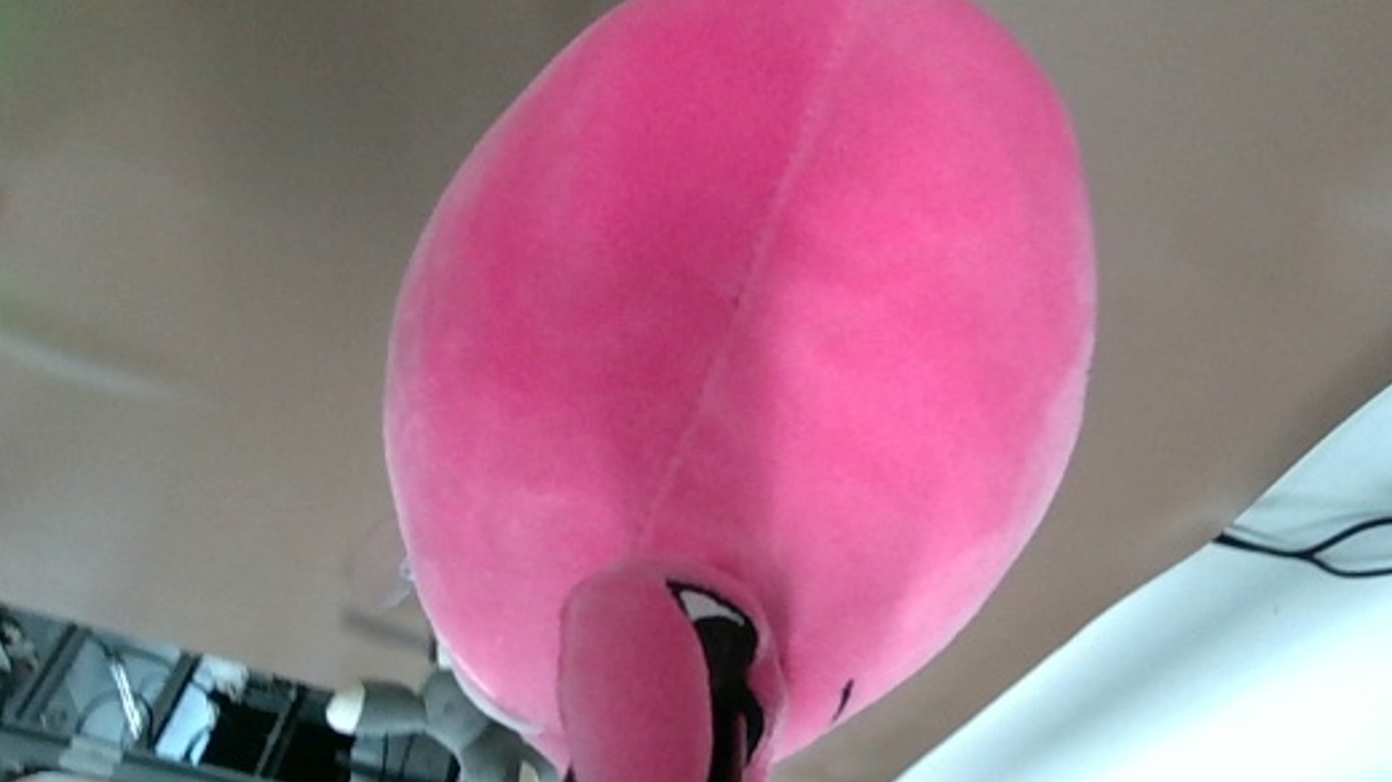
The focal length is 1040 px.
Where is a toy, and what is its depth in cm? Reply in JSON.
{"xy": [748, 333], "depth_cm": 16.3}
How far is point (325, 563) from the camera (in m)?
0.996
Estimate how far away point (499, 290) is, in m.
0.173
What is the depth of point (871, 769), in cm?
128.1
